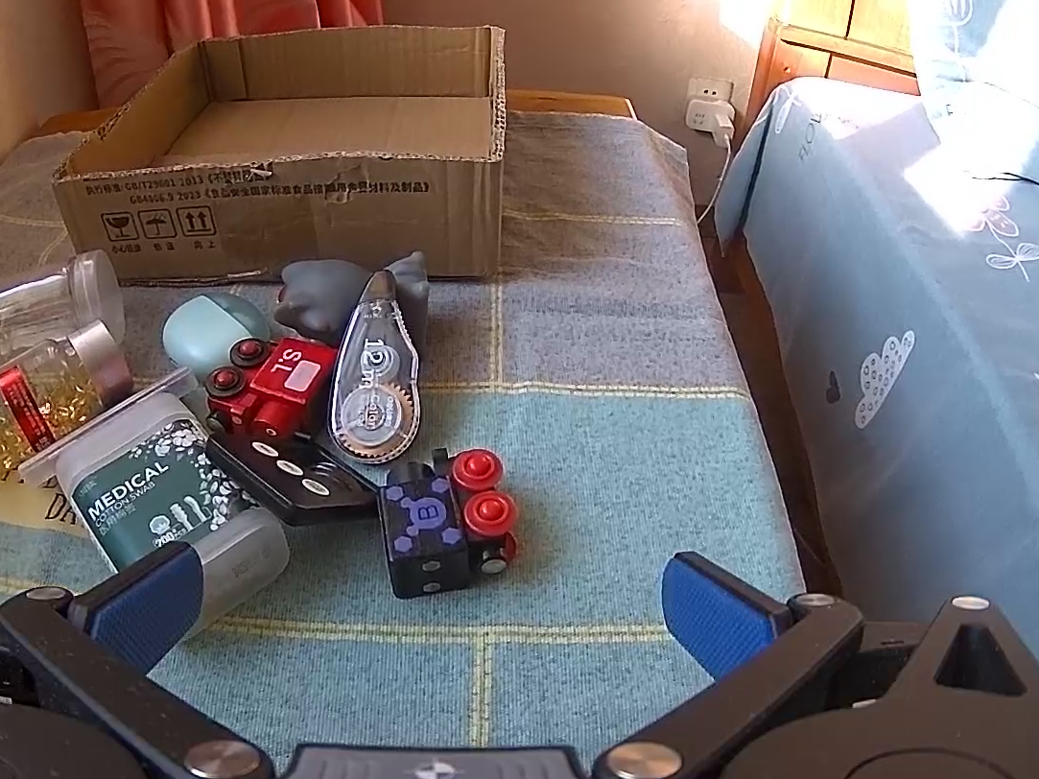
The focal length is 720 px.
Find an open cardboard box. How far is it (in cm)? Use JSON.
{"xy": [287, 210], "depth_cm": 36.8}
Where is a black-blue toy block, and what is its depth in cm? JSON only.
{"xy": [445, 527], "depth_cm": 25.8}
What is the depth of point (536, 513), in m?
0.296
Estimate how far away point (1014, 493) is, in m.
0.439
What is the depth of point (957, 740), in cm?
5.0
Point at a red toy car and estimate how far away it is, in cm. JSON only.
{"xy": [277, 388], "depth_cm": 31.0}
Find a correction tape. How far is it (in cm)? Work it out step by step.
Location: (378, 383)
Edges: (366, 466), (396, 283)
Size in the image = √((396 − 366)² + (466 − 283)²) = 185 px
Actual size ≈ 8.5 cm
Depth = focal length × actual size ÷ size in the image = 720 × 8.5 ÷ 185 = 33.1 cm
